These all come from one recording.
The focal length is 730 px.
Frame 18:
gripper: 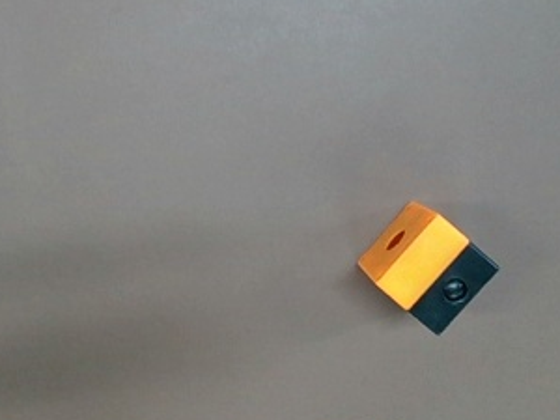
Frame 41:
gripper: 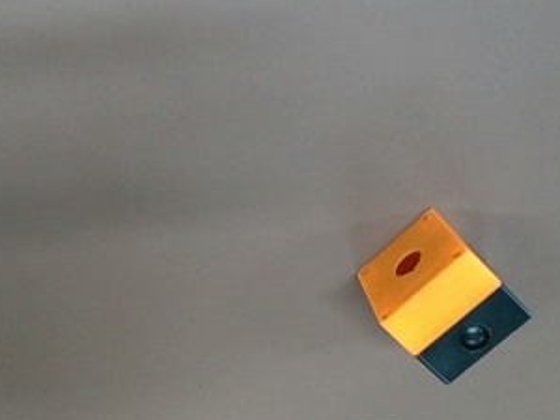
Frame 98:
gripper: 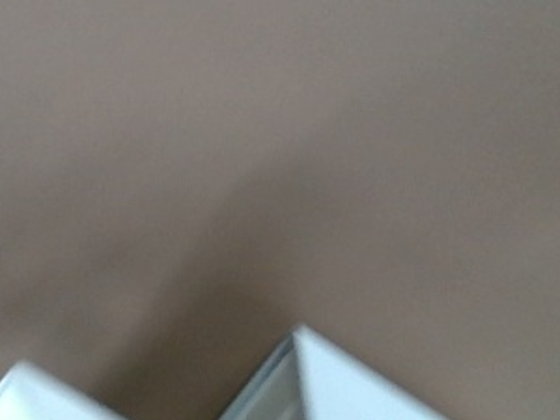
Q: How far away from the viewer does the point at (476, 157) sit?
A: About 21.0 in
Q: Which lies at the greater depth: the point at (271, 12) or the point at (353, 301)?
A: The point at (353, 301)
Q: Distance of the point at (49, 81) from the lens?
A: About 19.8 in
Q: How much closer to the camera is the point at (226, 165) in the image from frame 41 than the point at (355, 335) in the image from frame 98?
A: 3.6 in
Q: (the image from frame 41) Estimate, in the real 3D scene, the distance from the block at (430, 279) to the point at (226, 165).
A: About 5.9 in
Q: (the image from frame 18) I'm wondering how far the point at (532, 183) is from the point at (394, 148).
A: About 4.8 in
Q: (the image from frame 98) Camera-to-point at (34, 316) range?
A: About 22.3 in
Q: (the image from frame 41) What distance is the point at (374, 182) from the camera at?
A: About 19.8 in
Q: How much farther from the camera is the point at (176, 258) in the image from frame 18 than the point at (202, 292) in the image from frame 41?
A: 3.8 in
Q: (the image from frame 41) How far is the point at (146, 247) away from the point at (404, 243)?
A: About 7.0 in
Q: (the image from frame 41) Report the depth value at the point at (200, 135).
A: About 18.9 in
